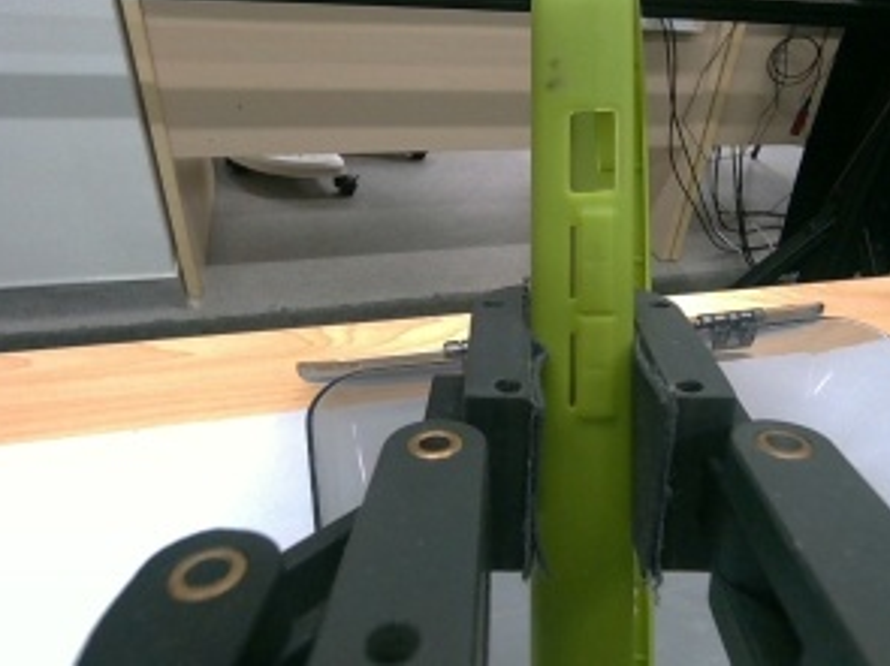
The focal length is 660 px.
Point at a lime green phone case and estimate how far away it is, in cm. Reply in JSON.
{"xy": [589, 595], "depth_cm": 9.3}
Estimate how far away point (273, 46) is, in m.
1.197
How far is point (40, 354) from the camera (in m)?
0.378
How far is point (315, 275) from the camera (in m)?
1.566
